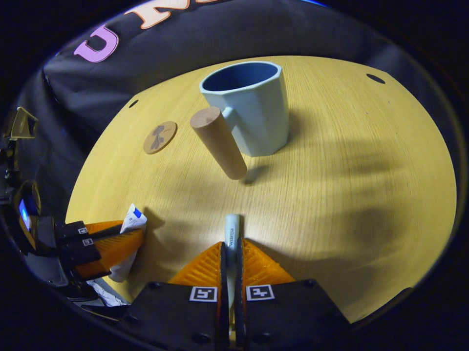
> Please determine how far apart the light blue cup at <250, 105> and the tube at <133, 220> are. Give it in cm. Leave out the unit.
20.2
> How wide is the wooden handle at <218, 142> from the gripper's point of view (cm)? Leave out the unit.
2.0
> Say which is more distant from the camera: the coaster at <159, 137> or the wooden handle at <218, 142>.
coaster
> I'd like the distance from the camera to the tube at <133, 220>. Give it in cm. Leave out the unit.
17.3
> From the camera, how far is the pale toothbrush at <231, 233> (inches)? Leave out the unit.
5.5
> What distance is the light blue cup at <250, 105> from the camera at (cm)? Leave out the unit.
10.7
